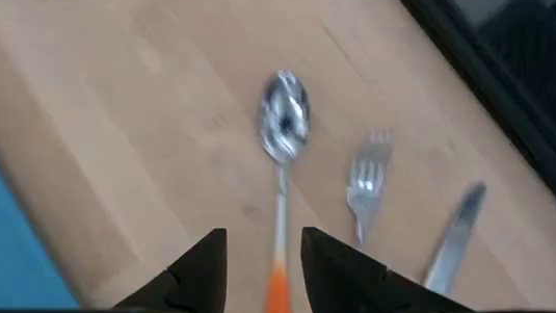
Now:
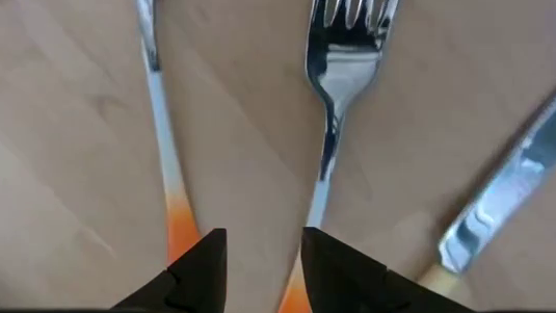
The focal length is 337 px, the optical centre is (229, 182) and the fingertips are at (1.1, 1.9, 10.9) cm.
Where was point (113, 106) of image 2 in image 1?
[255, 212]
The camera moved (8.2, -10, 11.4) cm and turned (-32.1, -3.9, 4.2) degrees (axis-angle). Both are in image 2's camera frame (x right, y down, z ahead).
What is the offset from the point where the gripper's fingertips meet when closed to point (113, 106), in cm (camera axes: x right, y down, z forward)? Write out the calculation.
Match in image 1: (255, 212)
Lens distortion: small
With the camera's turn undone = (255, 212) rotated by (32.1, 3.9, -4.2) degrees = (278, 6)
Parallax in x = 278 − 113 = 165 px
Pixels from centre = 278 − 229 = 49 px
Depth = (focal length × move right − pixels from centre × move ahead) / parallax = (337 × 8.2 − 49 × 11.4) / 165 = (2763.4 − 558.6) / 165 = 2204.8 / 165 = 13.4 cm
Right of the camera = (x − centre x) × depth / focal length = (113 − 229) × 13.4 / 337 = -4.6 cm
Down from the camera = (y − centre y) × depth / focal length = (106 − 182) × 13.4 / 337 = -3.0 cm
Offset = (right, down, depth) − fingertips = (-4.6, -3.0, 13.4) − (1.1, 1.9, 10.9) = (-5.7, -4.9, 2.5) cm
Is that point where the fingertips would close? no
